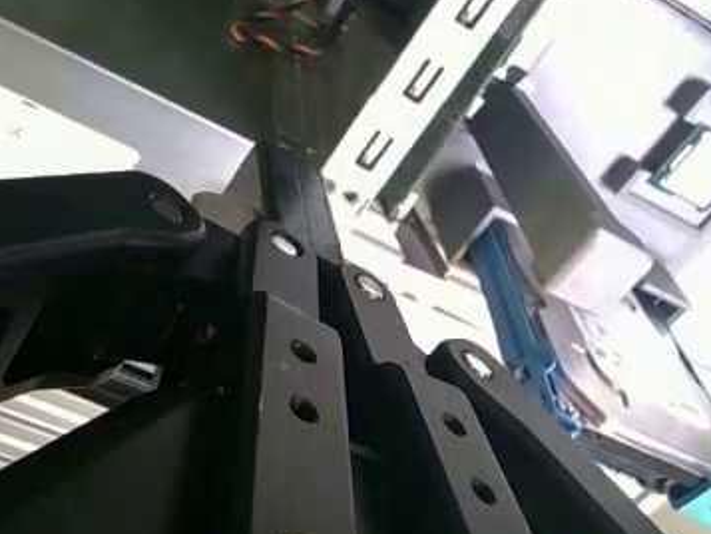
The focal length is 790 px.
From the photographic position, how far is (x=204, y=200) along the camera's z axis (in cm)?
13.0

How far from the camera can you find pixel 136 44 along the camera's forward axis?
0.739ft

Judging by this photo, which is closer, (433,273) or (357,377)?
(357,377)

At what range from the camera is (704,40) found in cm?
37.4

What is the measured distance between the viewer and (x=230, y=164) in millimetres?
221

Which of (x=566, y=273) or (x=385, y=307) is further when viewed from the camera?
(x=566, y=273)

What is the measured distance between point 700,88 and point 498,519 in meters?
0.36

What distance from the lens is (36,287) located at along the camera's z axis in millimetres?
88

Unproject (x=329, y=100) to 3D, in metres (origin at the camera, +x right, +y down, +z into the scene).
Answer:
(-0.008, -0.053, 0.249)

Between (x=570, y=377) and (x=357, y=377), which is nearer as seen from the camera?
(x=357, y=377)

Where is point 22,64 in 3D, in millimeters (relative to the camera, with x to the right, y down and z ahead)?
(-88, -54, 197)

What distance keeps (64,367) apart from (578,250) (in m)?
0.20

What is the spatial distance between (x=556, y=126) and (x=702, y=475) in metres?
0.17

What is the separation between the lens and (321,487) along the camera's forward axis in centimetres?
7.4

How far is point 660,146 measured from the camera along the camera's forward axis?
15.97 inches

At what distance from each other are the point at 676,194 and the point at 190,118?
284 mm

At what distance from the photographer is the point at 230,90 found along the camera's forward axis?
0.777ft

